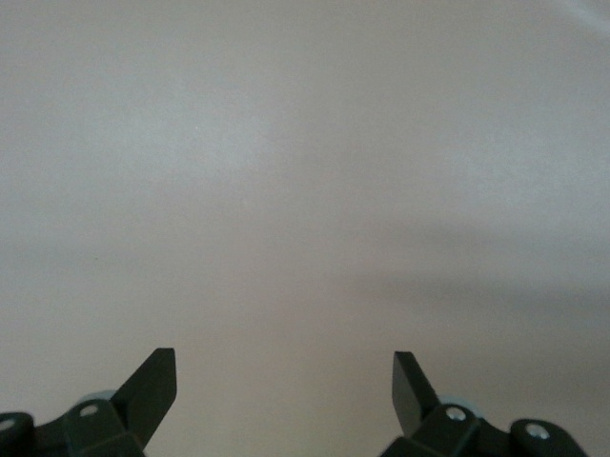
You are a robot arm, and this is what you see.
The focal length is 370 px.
How far is point column 556, row 321 from where the picture was taken?
a) 95.2 cm b) 58.7 cm

b

How distant is point column 240, row 35 from point column 351, row 311?
a) 67.7 cm b) 31.0 cm c) 21.0 cm d) 45.8 cm

d

Compute the depth of point column 529, row 217 in camera coordinates.
a) 56.9 cm b) 81.8 cm c) 169.1 cm d) 117.6 cm

a

Say how far point column 75, row 168 is from point column 529, row 217.
a) 35.1 cm b) 17.2 cm c) 146.2 cm d) 71.6 cm

d

Tell me how far into the scene point column 351, row 311 sits, measured from the camera.
a) 101.5 cm b) 59.6 cm c) 35.0 cm d) 20.5 cm

b

Need depth of point column 372, row 80 from the camera.
a) 30.4 cm b) 16.8 cm c) 55.1 cm

c

